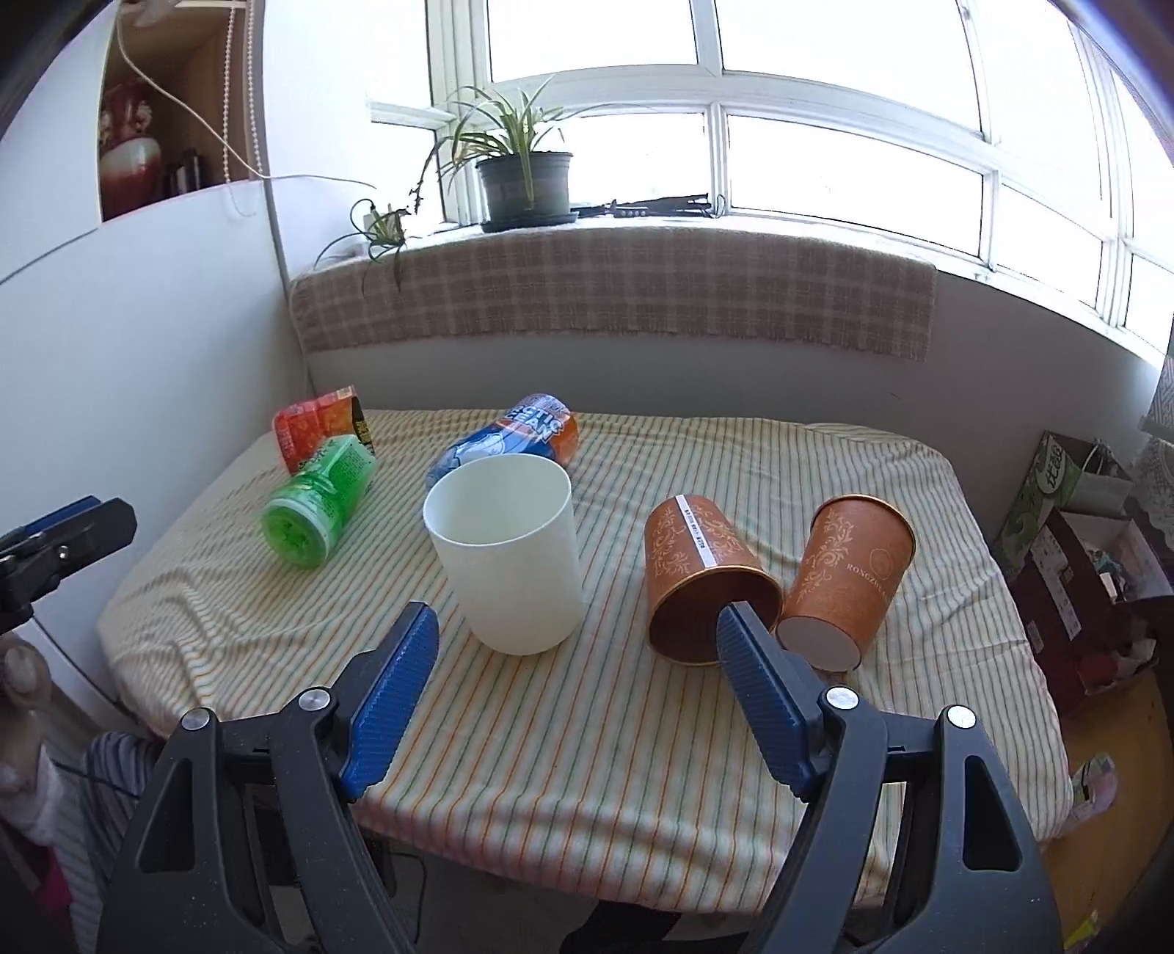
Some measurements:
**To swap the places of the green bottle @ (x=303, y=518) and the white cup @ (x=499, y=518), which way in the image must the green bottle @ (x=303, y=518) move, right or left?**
Right

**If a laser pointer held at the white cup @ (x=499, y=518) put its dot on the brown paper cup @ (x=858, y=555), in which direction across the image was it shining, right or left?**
Right

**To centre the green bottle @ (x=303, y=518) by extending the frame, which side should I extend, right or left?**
Left

